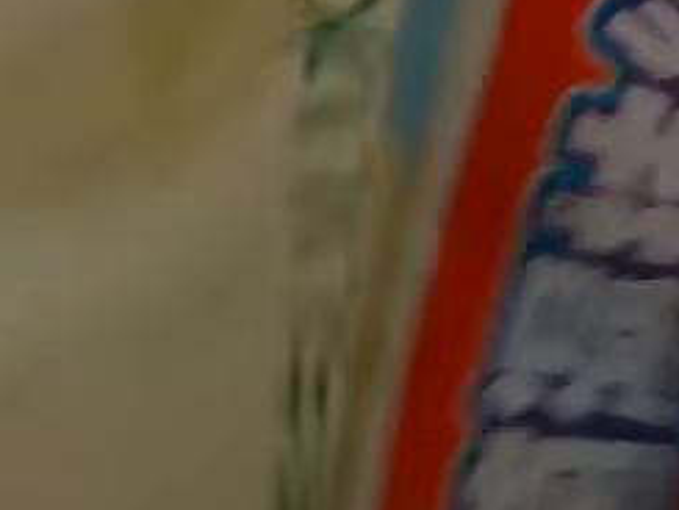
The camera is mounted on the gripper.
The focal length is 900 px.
1. How far from the camera would you say the snack packet at (386, 176) is? Use millimetres. Leave out the unit.
70
2. How far does the spot at pixel (527, 20) lie from the point of view of this shot? Use millimetres. Leave out the unit.
69
3. Give me the depth of the spot at pixel (472, 70). Use millimetres. Leave out the unit.
69
4. How much is the distance from the snack packet at (386, 176) to the spot at pixel (527, 20)? Use millimetres. Leave out the unit.
17
5. What's the distance from my viewpoint to the spot at pixel (386, 286)? Use millimetres. Leave out the unit.
72
6. How far into the scene is the spot at pixel (364, 483), counting from the camera? Use millimetres. Leave out the unit.
74
7. camera to the spot at pixel (577, 480) distance pls
Use millimetres. Leave out the unit.
80
8. If I'm looking through this camera, how far away is the spot at pixel (403, 103)? Use millimetres. Leave out the unit.
69
